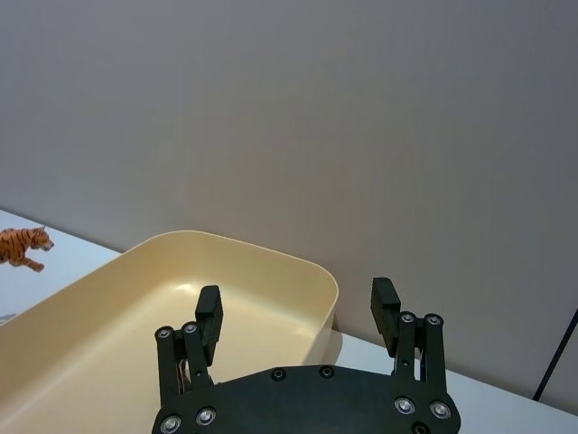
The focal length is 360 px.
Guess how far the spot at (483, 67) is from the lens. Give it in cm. ~24.1 centimeters
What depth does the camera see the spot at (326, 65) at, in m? ~0.289 meters
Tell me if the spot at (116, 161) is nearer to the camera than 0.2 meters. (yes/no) No
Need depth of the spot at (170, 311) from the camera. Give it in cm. ~42.3 centimeters
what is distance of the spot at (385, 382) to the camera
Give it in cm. ~11.0 centimeters
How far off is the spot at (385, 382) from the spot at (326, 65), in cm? ~25.0 centimeters
